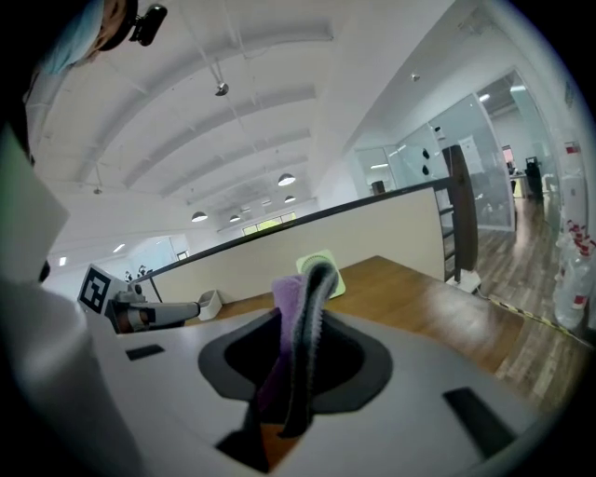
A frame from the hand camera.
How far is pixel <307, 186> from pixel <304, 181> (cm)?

30.2 centimeters.

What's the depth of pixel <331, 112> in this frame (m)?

2.223 meters.

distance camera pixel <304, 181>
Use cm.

588.6 centimeters.

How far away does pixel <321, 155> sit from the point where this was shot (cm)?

372.8 centimeters.

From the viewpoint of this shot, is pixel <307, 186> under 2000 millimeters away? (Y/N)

N.

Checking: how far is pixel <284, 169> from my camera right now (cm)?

518.7 centimeters.

